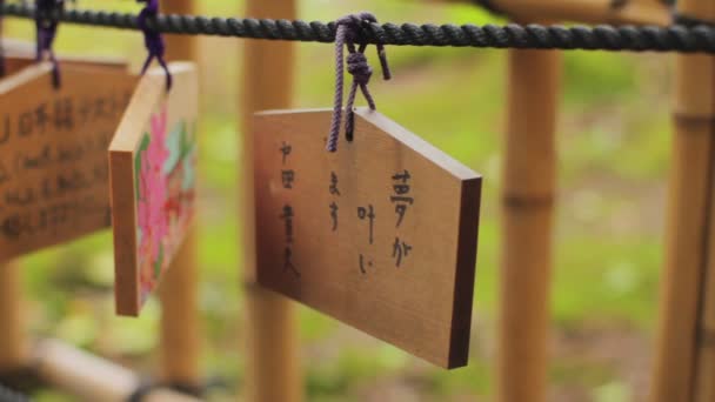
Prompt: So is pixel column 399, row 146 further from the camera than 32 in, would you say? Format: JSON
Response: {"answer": false}

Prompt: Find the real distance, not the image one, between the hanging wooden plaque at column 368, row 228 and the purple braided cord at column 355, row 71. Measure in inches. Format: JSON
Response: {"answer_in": 2.6}

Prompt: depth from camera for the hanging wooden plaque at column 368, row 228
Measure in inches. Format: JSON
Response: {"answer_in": 21.6}

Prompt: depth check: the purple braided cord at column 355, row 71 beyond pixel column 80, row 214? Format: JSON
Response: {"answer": false}

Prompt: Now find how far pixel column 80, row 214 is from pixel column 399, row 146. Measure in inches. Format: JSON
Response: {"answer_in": 8.9}

